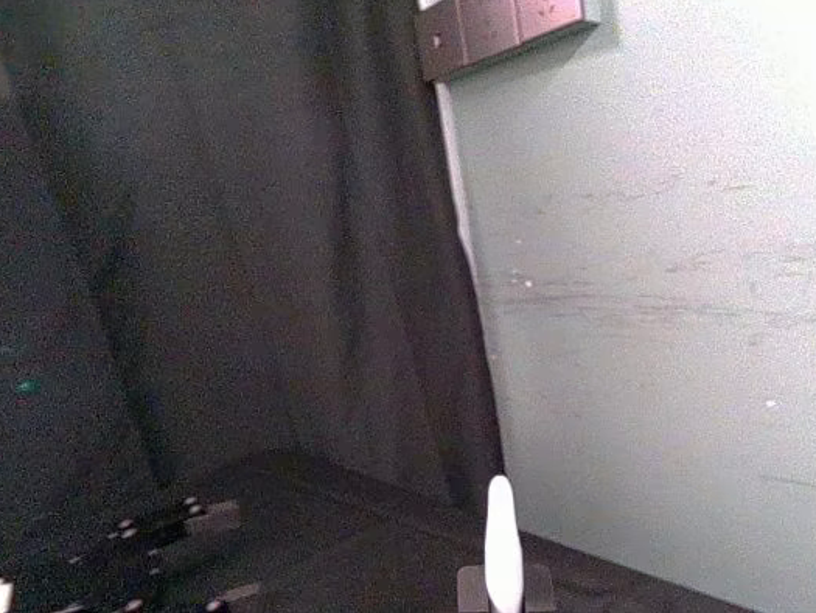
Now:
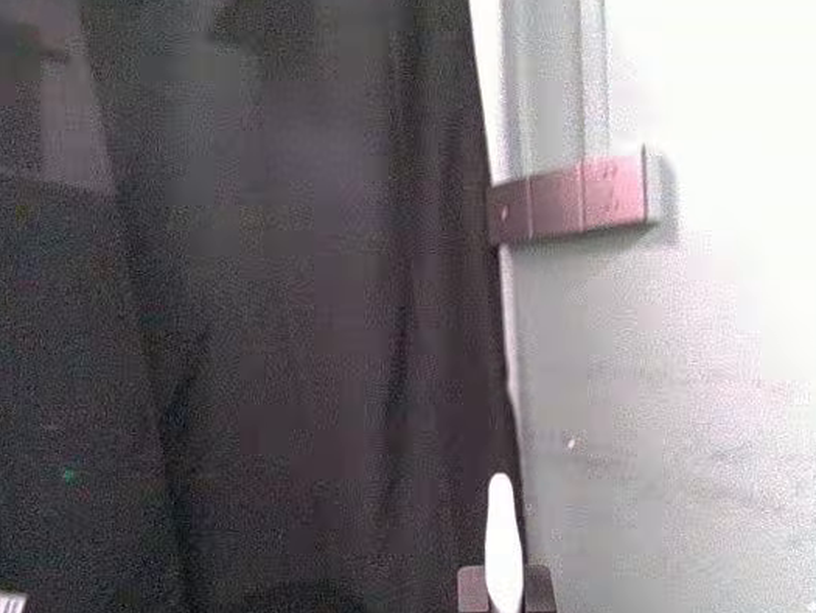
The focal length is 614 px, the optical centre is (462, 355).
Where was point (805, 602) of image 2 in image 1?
[766, 400]
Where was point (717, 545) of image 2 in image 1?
[677, 359]
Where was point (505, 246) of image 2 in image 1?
[442, 80]
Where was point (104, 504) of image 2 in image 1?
[49, 386]
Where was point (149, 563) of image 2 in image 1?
[110, 443]
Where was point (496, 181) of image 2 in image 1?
[425, 4]
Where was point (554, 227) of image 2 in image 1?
[489, 46]
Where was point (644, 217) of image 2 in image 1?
[582, 18]
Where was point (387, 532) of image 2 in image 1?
[353, 394]
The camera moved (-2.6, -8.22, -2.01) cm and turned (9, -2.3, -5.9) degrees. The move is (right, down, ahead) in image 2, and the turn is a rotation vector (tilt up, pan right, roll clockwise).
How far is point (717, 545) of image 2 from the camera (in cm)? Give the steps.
Same point in image 1: (677, 359)
Lens distortion: small
Without the rotation = (677, 359) rotated by (-9, 2.3, 5.9) degrees = (702, 481)
Disparity in y = 481 - 545 = -64 px
Pixels from centre = 481 - 355 = 126 px
Depth = (focal length * move down - pixels from centre * move ahead) / disparity = (614 * (-8.22) - 126 * (-2.01)) / (-64) = (-5047.08 - (-253.26)) / (-64) = -4793.82 / (-64) = 74.9 cm
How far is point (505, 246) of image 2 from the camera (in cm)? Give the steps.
Same point in image 1: (442, 80)
Lens distortion: small
Without the rotation = (442, 80) rotated by (-9, 2.3, 5.9) degrees = (489, 189)
Disparity in y = 189 - 246 = -57 px
Pixels from centre = 189 - 355 = -166 px
Depth = (focal length * move down - pixels from centre * move ahead) / disparity = (614 * (-8.22) - (-166) * (-2.01)) / (-57) = (-5047.08 - 333.66) / (-57) = -5380.74 / (-57) = 94.4 cm
